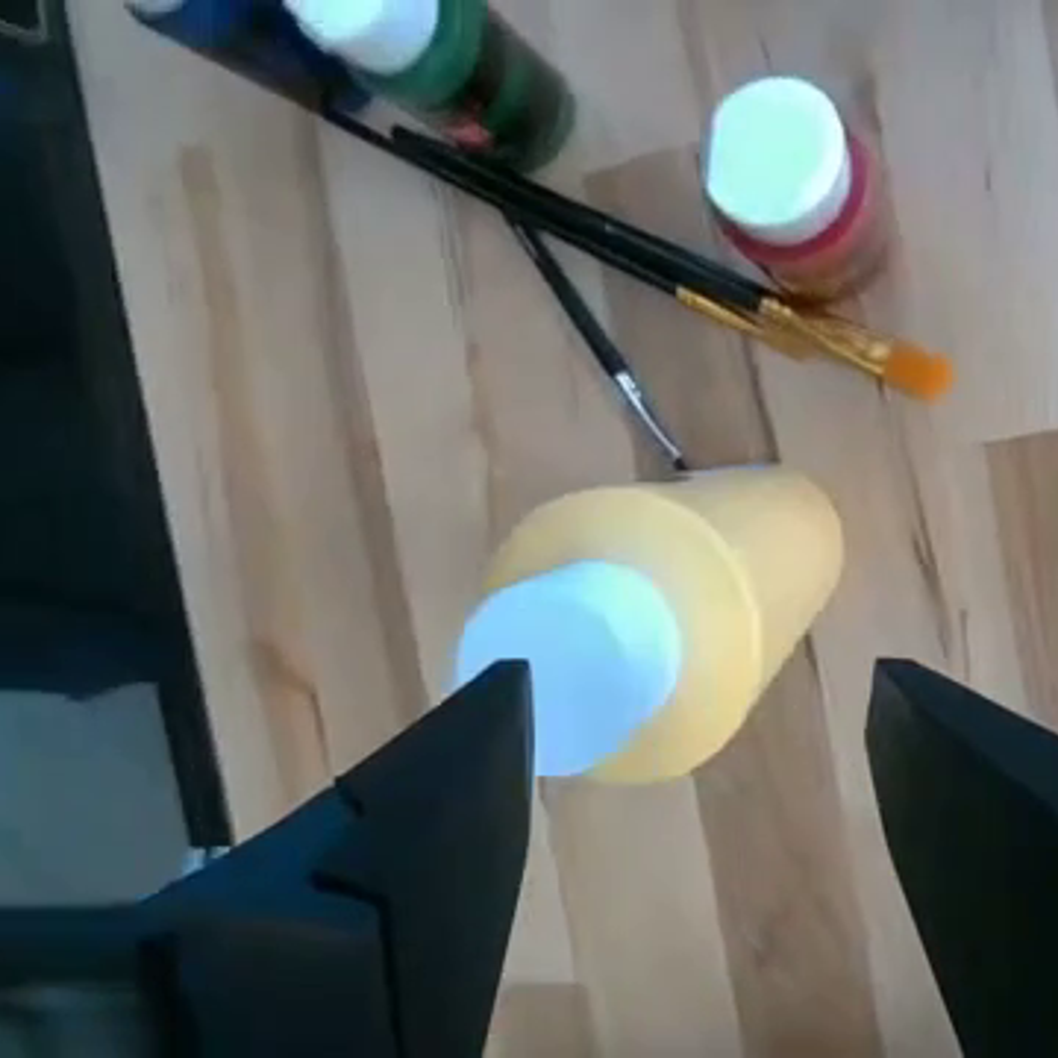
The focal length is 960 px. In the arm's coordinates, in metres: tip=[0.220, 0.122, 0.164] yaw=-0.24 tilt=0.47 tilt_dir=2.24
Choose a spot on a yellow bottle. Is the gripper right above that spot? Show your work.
Yellow bottle: at (650, 624)
Where the gripper would land: (893, 552)
Gap right in the image ≈ -0.017 m
Gap up in the image ≈ 0.003 m
Image right, in the arm's axes = (cos(yaw), sin(yaw)) = (cos(-0.24), sin(-0.24)) = (0.971, -0.238)
Image up, in the arm's axes = (-sin(yaw), cos(yaw)) = (0.238, 0.971)
Move = gap right × image right + gap up × image up = -0.017 × (0.971, -0.238) + 0.003 × (0.238, 0.971) = (-0.016, 0.007) m
New position = tip + move = (0.220, 0.122) + (-0.016, 0.007) = (0.204, 0.129) m
Length of the move = √((-0.016)² + 0.007²) = 0.017 m
Lined up (within 0.02 m)? 0.017 < 0.02, so yes
